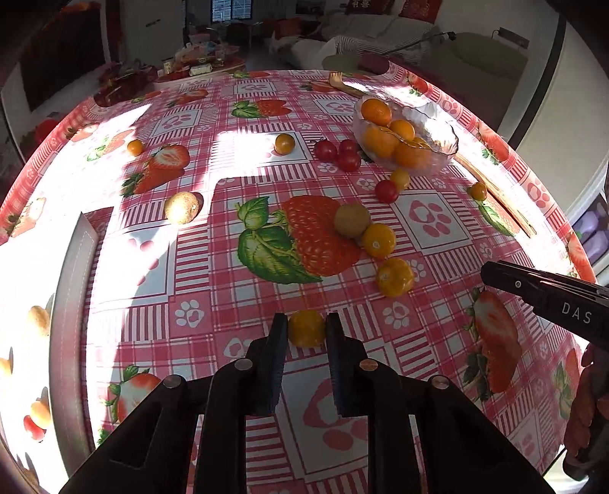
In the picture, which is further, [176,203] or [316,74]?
[316,74]

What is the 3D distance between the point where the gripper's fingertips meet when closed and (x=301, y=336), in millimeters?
17

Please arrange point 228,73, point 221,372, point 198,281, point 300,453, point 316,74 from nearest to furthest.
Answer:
point 221,372 → point 300,453 → point 198,281 → point 316,74 → point 228,73

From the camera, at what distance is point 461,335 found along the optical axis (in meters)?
0.134

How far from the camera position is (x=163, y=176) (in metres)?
0.192

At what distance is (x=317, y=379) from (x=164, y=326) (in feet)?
0.316

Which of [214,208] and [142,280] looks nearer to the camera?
[142,280]

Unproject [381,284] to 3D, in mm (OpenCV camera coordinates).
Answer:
(46, 15, 139)

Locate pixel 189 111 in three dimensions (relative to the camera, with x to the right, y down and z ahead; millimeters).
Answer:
(-182, -231, 278)

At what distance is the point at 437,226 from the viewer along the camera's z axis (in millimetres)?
187

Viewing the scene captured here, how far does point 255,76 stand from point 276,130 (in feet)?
0.977

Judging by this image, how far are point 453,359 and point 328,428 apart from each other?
0.093 m

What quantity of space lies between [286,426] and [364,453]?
47 millimetres

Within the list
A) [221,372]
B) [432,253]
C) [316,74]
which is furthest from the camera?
[316,74]

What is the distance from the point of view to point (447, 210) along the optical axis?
201mm

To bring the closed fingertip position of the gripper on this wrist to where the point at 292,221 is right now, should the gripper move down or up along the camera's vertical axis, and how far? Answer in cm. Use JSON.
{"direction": "up", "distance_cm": 6.3}

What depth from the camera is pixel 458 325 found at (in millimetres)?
138

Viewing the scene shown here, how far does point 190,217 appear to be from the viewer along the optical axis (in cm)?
15.5

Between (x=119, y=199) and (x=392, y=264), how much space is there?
0.249 metres

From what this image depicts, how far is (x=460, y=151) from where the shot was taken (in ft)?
0.942

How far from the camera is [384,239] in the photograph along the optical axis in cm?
14.8

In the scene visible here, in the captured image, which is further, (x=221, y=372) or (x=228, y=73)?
(x=228, y=73)

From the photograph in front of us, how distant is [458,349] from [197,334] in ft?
0.556

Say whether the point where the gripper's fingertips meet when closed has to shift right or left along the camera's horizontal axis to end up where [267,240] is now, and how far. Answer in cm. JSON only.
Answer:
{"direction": "left", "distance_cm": 2.7}

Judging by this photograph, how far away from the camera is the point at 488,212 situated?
21.3 centimetres

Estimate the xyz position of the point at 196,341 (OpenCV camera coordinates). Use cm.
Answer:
(-6.4, 4.7, 12.0)

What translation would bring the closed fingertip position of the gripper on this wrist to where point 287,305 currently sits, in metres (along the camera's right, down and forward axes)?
(-0.011, -0.007, 0.007)
